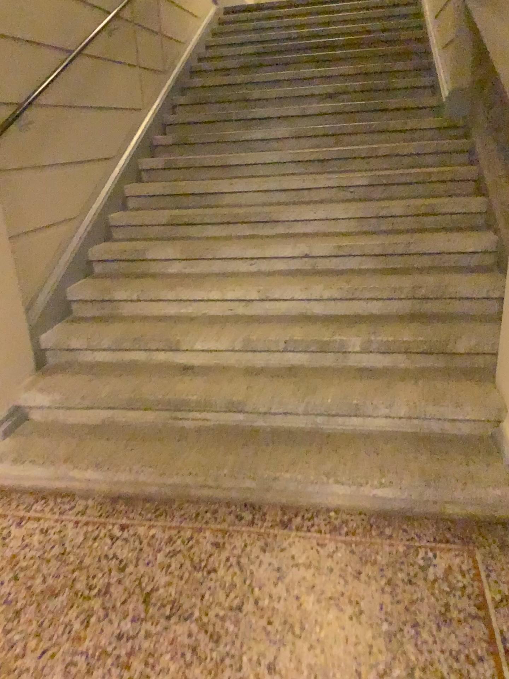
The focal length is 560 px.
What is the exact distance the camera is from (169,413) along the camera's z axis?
8.34 ft

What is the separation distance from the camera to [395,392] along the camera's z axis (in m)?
2.37

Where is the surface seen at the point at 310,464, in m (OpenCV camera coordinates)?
(0.22, 0.52, 2.20)

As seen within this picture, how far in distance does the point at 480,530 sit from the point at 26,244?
2.44 metres

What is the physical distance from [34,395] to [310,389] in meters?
1.31

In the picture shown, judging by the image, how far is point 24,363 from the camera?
2.80 metres

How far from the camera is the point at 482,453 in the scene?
7.12 feet

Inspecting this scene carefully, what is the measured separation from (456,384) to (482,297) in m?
0.61

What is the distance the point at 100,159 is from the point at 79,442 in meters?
2.02

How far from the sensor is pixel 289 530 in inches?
81.7

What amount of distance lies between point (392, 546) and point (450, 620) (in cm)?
34

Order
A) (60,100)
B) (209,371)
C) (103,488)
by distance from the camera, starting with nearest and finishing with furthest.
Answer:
1. (103,488)
2. (209,371)
3. (60,100)

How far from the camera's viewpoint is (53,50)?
10.2 feet

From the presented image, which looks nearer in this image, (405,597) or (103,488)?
(405,597)

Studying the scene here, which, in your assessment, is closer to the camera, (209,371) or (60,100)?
(209,371)

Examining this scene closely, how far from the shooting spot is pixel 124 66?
4.05 meters

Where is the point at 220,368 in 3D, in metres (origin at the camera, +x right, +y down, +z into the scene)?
(-0.16, 0.17, 2.64)

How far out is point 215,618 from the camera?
1.72m

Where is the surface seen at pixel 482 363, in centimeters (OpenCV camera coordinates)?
(101, 14, 249)

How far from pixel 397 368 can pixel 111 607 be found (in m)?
1.51

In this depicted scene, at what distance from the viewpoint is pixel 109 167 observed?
12.3ft

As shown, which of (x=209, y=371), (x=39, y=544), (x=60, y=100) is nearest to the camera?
(x=39, y=544)

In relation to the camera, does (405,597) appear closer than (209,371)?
Yes
